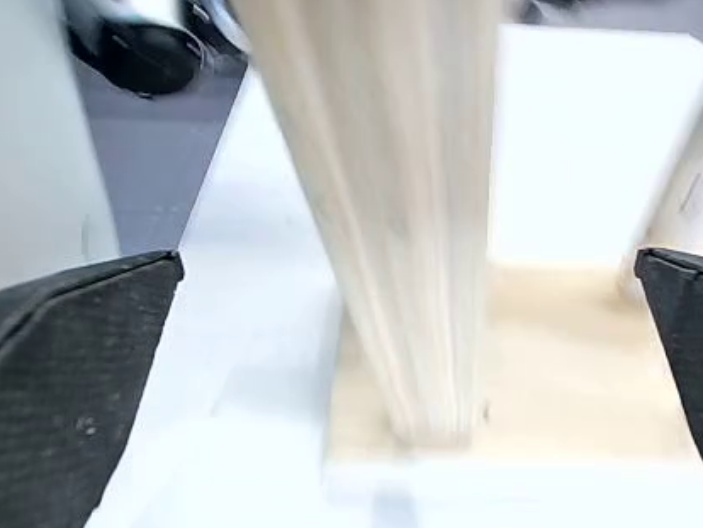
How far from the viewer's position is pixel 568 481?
236 millimetres

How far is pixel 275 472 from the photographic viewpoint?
24.7 cm

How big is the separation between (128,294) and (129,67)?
32.5 centimetres

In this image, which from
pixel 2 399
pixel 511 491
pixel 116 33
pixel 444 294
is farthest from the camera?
pixel 116 33

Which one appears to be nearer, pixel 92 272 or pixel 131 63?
pixel 92 272

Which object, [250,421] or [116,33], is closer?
[250,421]

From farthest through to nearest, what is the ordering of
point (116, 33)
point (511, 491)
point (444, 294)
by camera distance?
point (116, 33), point (511, 491), point (444, 294)

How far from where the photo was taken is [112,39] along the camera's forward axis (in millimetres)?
347

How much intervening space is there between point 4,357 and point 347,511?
20.4 cm

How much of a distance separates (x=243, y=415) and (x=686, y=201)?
0.856 feet

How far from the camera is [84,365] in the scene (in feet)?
0.246

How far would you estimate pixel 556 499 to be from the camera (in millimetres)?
235

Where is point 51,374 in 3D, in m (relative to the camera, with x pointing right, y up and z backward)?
(-0.037, -0.014, -0.069)

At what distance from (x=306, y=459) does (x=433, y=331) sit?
0.390 feet

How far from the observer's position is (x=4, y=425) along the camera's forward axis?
0.202 ft

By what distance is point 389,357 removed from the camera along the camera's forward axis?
18.3 centimetres

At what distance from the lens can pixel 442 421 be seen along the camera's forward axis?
0.722 ft

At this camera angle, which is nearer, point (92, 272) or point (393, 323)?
point (92, 272)

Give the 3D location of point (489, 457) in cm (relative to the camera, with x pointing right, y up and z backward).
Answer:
(6.3, -8.8, -23.4)

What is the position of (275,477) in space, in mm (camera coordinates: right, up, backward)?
(-34, -98, -245)

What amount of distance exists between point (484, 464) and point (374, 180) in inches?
6.61

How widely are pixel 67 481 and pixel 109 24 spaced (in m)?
0.347

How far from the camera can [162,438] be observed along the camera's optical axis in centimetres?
26.0
